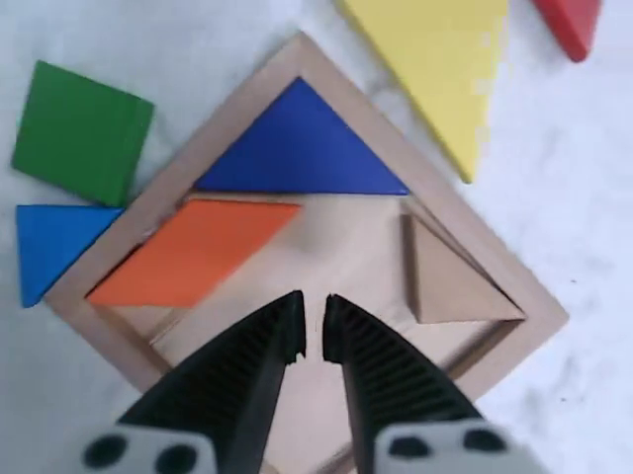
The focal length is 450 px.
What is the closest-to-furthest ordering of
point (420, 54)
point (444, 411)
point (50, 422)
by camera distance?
point (444, 411)
point (420, 54)
point (50, 422)

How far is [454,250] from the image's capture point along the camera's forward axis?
14.3 cm

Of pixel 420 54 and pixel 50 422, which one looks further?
pixel 50 422

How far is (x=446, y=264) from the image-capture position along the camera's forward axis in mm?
142

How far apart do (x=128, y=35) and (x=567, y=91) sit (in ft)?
0.456

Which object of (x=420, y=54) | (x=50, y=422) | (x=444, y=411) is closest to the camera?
(x=444, y=411)

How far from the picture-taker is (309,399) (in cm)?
15.7

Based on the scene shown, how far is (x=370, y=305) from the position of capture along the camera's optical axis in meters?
0.149

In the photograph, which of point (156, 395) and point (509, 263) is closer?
point (156, 395)

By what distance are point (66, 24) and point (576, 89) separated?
162 mm

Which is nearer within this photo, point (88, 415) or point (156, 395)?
point (156, 395)

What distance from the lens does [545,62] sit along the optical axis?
0.457 feet

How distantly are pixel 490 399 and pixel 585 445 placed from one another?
39mm

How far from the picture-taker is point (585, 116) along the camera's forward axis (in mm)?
141

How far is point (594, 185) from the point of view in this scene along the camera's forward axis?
0.145 m

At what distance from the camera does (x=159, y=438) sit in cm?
7.2

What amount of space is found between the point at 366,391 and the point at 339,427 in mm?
79

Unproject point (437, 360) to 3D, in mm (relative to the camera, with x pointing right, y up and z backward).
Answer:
(42, -43, -150)

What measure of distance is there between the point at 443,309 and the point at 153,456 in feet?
0.329

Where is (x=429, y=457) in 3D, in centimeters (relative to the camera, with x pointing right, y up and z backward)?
(1.8, -3.5, -6.9)

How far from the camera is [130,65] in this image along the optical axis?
144 mm

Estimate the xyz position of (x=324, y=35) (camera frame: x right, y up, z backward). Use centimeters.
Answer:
(0.4, 6.1, -14.1)

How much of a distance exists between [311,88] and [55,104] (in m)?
0.078
